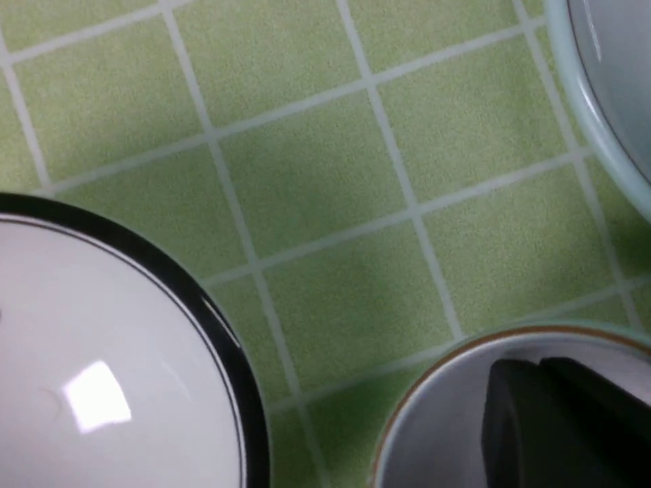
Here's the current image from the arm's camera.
[request] Does the point at <460, 155> or the point at <6, 394> sit farther from the camera? Answer in a sentence.
[reply] Of the point at <460, 155> and the point at <6, 394>, the one with the larger depth is the point at <460, 155>.
[request] quick check: the point at <536, 405> or the point at <548, 190> closer to cam? Answer in a sentence.
[reply] Of the point at <536, 405> and the point at <548, 190>, the shallower in depth is the point at <536, 405>.
[request] From this vantage point, how far off is the point at <529, 273>? Answer in a sentence.
[reply] Seen from the camera, the point at <529, 273> lies at a depth of 16.4 cm.
[request] The point at <268, 131> is how far from the camera? Answer in a sentence.
[reply] From the lens, the point at <268, 131> is about 16.3 cm away.
